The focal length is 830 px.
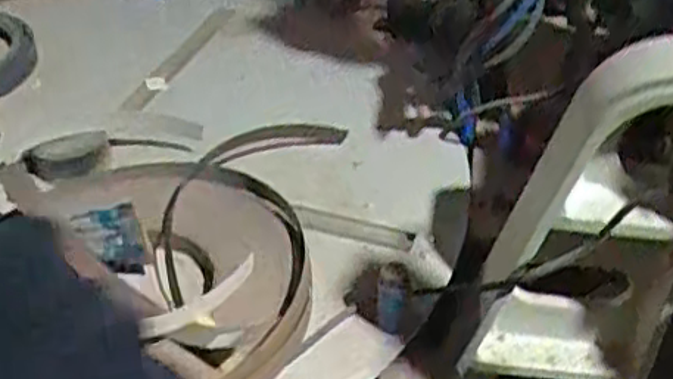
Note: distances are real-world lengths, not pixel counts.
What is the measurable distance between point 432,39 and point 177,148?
416mm

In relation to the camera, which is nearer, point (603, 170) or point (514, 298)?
point (603, 170)

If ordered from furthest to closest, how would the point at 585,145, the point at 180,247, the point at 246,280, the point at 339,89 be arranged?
the point at 339,89, the point at 180,247, the point at 246,280, the point at 585,145

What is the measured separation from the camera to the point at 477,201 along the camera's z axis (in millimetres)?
740

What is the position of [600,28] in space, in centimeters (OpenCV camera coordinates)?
(30.0, -18.3, 92.9)

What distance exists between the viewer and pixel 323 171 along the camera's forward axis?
2.765 ft

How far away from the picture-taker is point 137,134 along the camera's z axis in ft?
2.602

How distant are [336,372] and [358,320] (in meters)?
0.046

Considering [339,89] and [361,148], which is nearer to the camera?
[361,148]

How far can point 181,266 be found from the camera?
710 millimetres

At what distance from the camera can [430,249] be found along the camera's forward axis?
0.703 meters

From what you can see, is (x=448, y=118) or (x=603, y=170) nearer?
(x=603, y=170)

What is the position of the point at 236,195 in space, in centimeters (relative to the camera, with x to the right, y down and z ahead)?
(-8.5, 0.5, 71.0)

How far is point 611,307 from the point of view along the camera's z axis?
2.172 ft

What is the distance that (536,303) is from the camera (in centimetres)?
67.1

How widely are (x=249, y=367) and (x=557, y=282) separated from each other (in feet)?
0.841

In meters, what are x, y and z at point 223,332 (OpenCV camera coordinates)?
(-0.080, 0.100, 0.584)

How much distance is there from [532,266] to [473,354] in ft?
0.420

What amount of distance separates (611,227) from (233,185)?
1.047ft

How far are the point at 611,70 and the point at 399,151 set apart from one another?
283 mm

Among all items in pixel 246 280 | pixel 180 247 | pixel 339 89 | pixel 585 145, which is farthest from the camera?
pixel 339 89

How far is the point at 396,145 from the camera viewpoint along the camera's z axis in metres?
0.788

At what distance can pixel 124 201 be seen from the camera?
2.343ft
